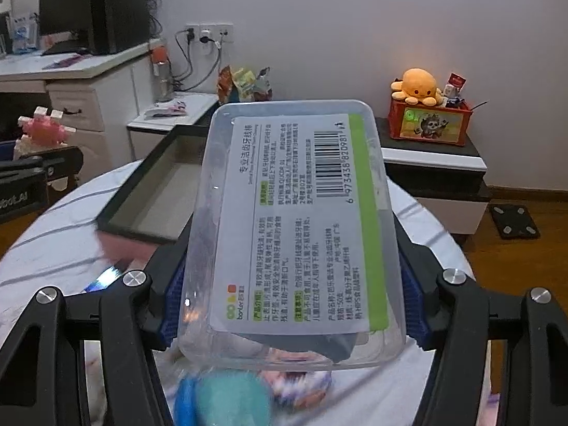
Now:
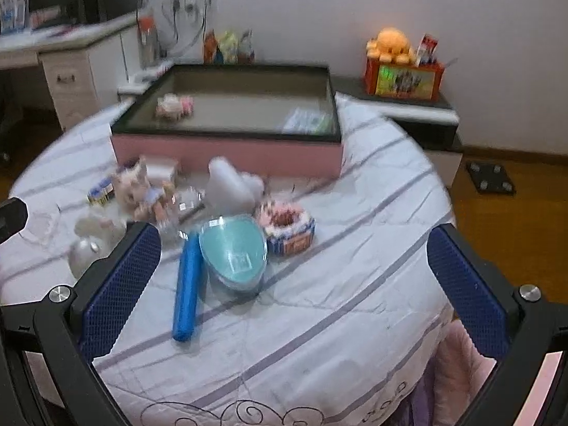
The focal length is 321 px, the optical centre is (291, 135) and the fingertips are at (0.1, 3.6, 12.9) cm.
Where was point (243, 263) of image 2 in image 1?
out of view
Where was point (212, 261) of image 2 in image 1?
[209, 422]
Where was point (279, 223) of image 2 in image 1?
[289, 377]
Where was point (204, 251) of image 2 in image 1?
[200, 410]
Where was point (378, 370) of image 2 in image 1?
out of view
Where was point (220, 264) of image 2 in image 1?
out of view
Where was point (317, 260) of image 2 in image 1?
[331, 416]
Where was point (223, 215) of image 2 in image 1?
[223, 360]
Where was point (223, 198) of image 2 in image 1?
[220, 345]
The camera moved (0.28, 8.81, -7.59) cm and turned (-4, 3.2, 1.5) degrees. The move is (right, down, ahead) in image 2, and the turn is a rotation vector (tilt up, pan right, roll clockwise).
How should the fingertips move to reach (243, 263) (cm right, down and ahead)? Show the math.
In image 1: out of view, so can't triangulate
Depth by eye ~ 23.1 cm
Right of the camera ~ -3.7 cm
Down from the camera ~ 9.8 cm
Offset = (right, down, depth) - fingertips = (-3.7, 9.8, 23.1) - (0.1, 3.6, 12.9) = (-3.8, 6.2, 10.2) cm
Between the fingers? no
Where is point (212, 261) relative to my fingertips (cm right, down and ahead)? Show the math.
In image 1: (209, 422)
Lens distortion: too large to triangulate
Depth by eye ~ 23.1 cm
Right of the camera ~ -6.2 cm
Down from the camera ~ 9.8 cm
Offset = (right, down, depth) - fingertips = (-6.2, 9.8, 23.1) - (0.1, 3.6, 12.9) = (-6.3, 6.2, 10.2) cm
Between the fingers? no
